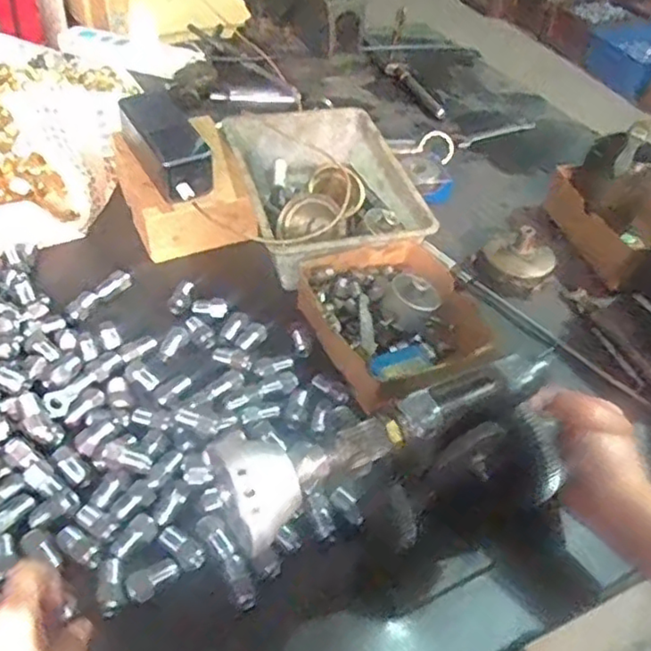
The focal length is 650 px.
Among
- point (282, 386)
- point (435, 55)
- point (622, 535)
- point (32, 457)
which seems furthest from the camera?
point (435, 55)

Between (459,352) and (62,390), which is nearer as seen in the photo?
(62,390)

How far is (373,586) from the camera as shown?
45.5 centimetres

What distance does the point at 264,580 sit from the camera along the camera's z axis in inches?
17.29

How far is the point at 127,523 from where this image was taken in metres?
0.456

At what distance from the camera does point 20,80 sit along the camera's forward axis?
83.3cm

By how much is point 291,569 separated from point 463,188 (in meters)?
0.524

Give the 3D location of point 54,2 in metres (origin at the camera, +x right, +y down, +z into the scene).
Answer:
(-0.883, -1.055, 2.118)

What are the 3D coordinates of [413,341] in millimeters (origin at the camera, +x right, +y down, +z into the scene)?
(82, 15, 607)

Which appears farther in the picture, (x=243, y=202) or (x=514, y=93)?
(x=514, y=93)

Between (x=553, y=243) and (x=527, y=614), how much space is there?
45.5 centimetres

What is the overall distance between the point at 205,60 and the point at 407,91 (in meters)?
0.311

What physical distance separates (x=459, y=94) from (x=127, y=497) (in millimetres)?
814

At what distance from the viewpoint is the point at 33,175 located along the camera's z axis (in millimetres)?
726

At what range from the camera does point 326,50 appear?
952 millimetres

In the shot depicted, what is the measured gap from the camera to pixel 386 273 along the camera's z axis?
0.650m

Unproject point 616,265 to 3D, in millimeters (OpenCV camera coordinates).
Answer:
(312, -65, 696)

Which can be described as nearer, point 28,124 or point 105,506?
point 105,506

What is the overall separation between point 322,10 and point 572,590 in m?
0.796

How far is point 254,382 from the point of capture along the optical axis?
56.1 centimetres

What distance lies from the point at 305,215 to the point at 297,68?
465mm

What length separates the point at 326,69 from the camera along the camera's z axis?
3.400 feet

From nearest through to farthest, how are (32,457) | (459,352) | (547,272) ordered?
1. (32,457)
2. (459,352)
3. (547,272)
